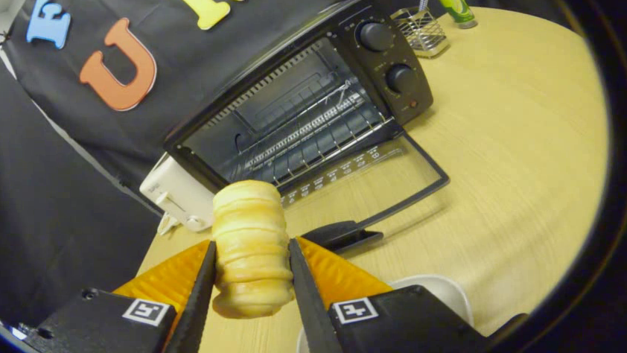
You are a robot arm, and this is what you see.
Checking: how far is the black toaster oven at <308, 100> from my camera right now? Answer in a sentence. It's roughly 42.9 centimetres from the lens.
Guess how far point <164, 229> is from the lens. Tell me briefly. Estimated at 51.4 centimetres.
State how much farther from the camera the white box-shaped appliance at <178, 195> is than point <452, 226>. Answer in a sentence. The white box-shaped appliance at <178, 195> is farther by 15.8 centimetres.
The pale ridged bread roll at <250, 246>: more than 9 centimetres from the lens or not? yep
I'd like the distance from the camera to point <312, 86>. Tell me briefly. Roughly 43.1 centimetres from the viewpoint.
